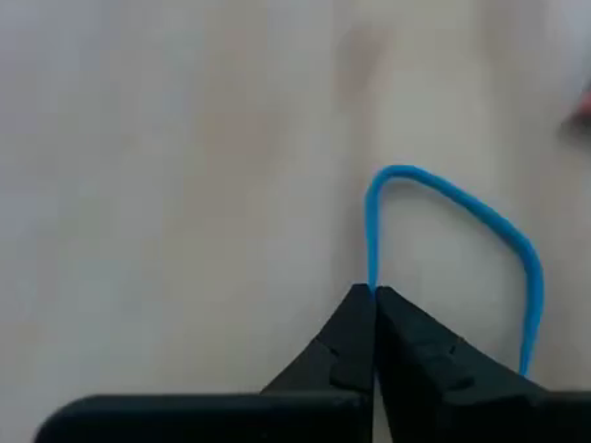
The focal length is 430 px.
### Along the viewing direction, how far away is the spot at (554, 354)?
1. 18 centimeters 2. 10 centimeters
2

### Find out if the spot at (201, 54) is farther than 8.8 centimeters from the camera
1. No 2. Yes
2

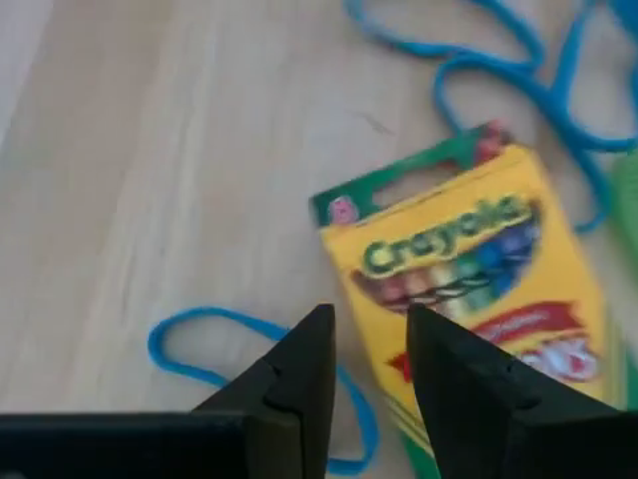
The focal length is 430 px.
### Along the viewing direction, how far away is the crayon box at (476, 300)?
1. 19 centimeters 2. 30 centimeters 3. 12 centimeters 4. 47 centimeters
3

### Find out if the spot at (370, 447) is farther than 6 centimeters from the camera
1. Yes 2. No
1

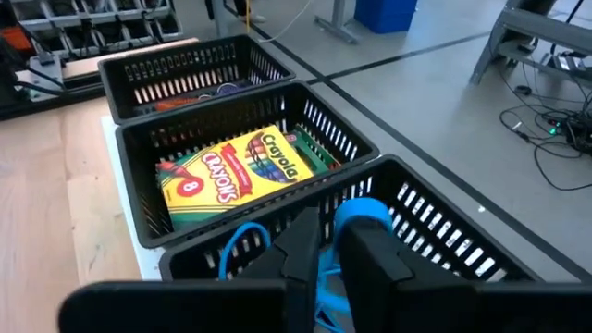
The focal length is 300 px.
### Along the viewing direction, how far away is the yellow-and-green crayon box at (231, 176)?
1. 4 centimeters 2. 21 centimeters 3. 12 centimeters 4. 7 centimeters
2

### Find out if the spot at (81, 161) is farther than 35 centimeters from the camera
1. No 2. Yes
2

